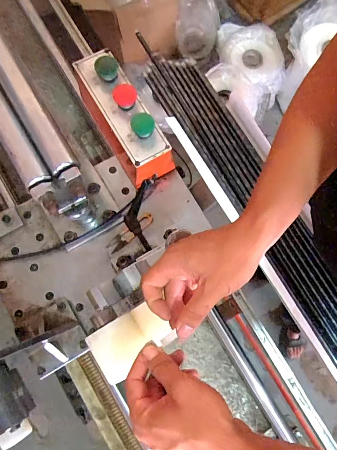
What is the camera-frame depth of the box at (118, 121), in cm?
56.6
